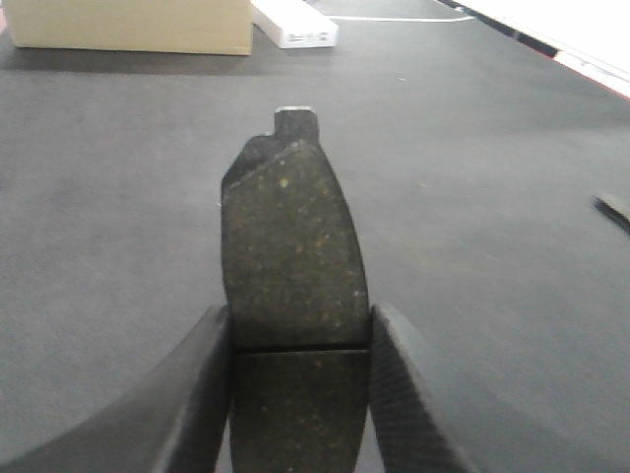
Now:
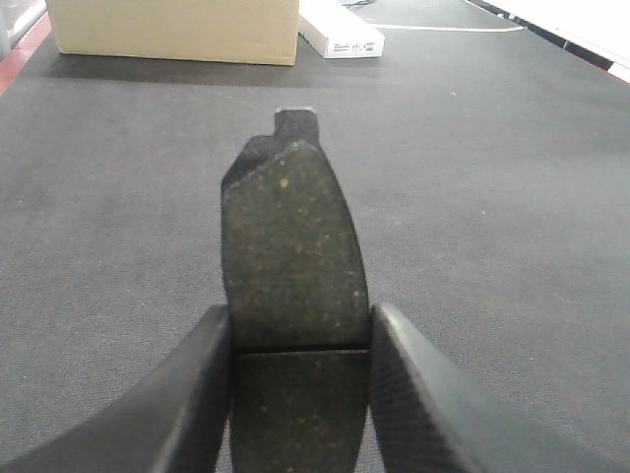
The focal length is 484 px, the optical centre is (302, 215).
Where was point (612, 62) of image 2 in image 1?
[558, 50]
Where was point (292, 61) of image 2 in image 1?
[248, 51]
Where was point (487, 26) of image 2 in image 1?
[438, 16]
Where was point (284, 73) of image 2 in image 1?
[240, 62]
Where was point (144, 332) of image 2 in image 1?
[100, 299]
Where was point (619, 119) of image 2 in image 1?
[556, 100]
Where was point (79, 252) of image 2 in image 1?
[36, 230]
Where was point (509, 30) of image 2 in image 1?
[458, 20]
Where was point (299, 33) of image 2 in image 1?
[254, 24]
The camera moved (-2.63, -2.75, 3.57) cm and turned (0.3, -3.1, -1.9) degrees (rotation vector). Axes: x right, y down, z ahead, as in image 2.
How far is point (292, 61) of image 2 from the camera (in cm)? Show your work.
In image 1: (248, 51)
Lens distortion: small
Corrected for the turn = (248, 51) rotated by (-0.3, 3.1, 1.9) degrees = (280, 53)
Shift in x = 280 - 292 = -12 px
Pixels from centre = 280 - 302 = -22 px
Depth = (focal length · move right - pixels from centre · move ahead) / shift = (484 · (-2.63) - (-22) · 3.57) / (-12) = (-1272.92 - (-78.54)) / (-12) = -1194.38 / (-12) = 99.5 cm
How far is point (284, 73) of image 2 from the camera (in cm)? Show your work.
In image 1: (240, 62)
Lens distortion: small
Corrected for the turn = (240, 62) rotated by (-0.3, 3.1, 1.9) degrees = (272, 64)
Shift in x = 272 - 284 = -12 px
Pixels from centre = 272 - 302 = -30 px
Depth = (focal length · move right - pixels from centre · move ahead) / shift = (484 · (-2.63) - (-30) · 3.57) / (-12) = (-1272.92 - (-107.1)) / (-12) = -1165.82 / (-12) = 97.2 cm
